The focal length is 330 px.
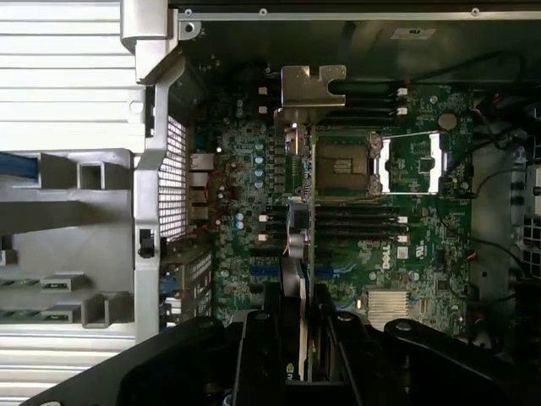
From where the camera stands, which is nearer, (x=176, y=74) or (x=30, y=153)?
(x=176, y=74)

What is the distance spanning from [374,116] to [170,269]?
0.857 ft

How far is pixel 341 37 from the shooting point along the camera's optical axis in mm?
256

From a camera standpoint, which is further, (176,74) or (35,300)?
(35,300)

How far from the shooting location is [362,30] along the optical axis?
0.245 m

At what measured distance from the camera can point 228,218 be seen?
0.371m

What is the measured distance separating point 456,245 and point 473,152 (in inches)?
4.13

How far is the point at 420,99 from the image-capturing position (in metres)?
0.359

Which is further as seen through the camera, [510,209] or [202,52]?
[510,209]

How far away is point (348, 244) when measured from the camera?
1.200 feet

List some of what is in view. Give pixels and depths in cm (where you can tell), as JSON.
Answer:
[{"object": "gpu", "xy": [300, 220]}, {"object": "socket", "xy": [342, 165], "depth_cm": 36.3}]

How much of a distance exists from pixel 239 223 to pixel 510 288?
0.312 m

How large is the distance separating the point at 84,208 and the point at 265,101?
24.6 centimetres

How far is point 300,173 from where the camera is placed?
0.365 metres

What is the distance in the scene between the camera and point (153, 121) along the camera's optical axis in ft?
0.788

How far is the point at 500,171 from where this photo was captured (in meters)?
0.368

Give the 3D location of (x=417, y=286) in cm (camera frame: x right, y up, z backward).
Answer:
(16.2, -8.7, -36.4)

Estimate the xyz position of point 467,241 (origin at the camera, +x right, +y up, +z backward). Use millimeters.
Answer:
(216, -38, -360)
